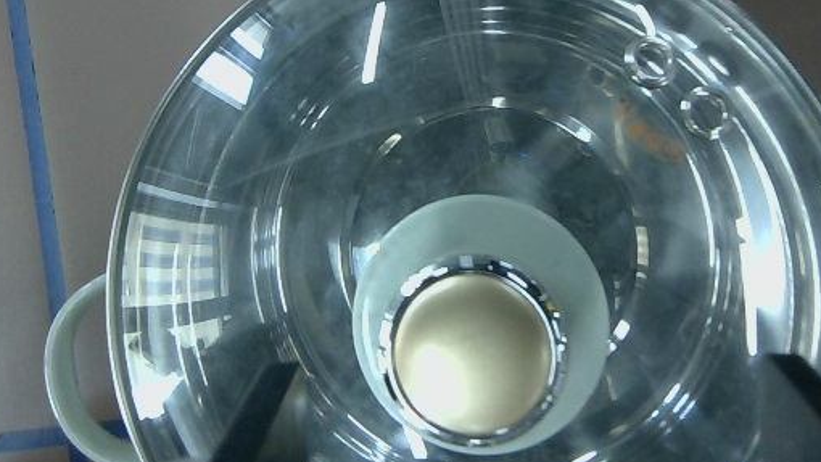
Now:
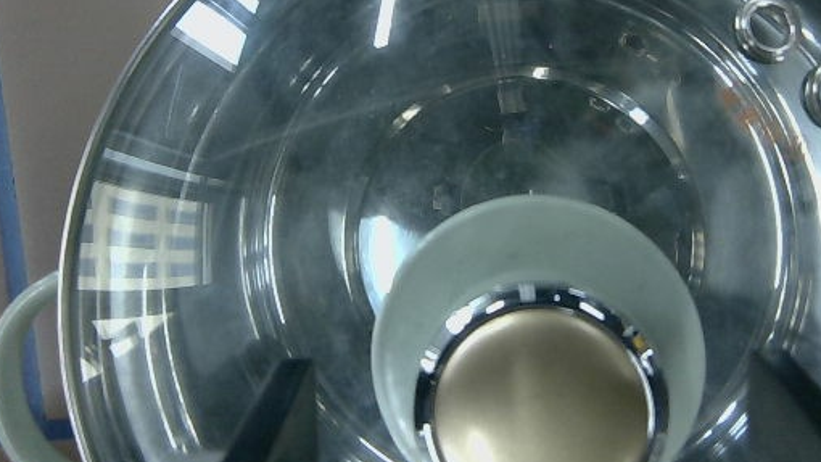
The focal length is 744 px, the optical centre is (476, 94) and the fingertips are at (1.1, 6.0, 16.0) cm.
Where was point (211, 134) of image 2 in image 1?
[224, 164]
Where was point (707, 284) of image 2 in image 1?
[652, 277]
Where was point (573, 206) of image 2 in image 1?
[505, 202]
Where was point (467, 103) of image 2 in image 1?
[441, 130]
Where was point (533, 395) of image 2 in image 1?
[461, 336]
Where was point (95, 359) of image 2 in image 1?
[138, 365]
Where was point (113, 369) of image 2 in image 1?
[153, 372]
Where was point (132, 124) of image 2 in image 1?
[160, 160]
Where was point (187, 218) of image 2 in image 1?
[206, 239]
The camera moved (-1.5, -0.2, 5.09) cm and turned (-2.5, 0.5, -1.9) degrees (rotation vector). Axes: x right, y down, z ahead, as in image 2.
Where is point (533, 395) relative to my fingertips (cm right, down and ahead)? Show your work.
Match in image 1: (461, 336)
Lens distortion: small
With the camera's turn undone = (461, 336) rotated by (2.5, -0.5, 1.9) degrees = (447, 300)
Parallax in y = 300 − 395 = -95 px
Pixels from centre = 300 − 94 = 206 px
Depth = (focal length × move down − pixels from centre × move ahead) / parallax = (744 × (-0.2) − 206 × 5.09) / (-95) = (-148.8 − 1048.54) / (-95) = -1197.34 / (-95) = 12.6 cm
Right of the camera = (x − centre x) × depth / focal length = (533 − 476) × 12.6 / 744 = 1.0 cm
Down from the camera = (y − centre y) × depth / focal length = (395 − 94) × 12.6 / 744 = 5.1 cm
From the fingertips = (right, down, depth) − fingertips = (1.0, 5.1, 12.6) − (1.1, 6.0, 16.0) = (-0.1, -0.9, -3.4) cm
Between the fingers? maybe
